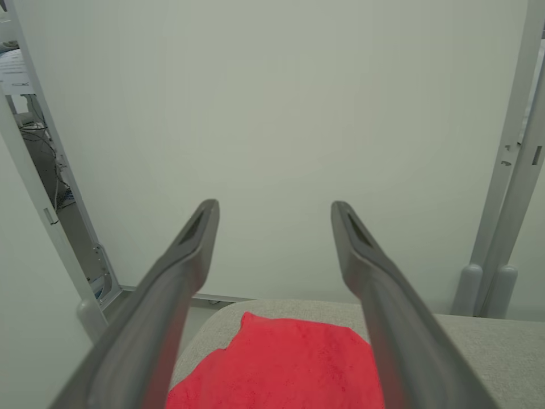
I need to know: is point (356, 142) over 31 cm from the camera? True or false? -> true
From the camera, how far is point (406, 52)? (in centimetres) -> 44.8 cm
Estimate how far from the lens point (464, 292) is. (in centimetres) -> 60.9 cm
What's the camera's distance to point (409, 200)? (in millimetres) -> 555 mm
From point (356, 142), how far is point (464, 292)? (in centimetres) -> 41.2 cm
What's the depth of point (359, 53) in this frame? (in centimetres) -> 46.2 cm
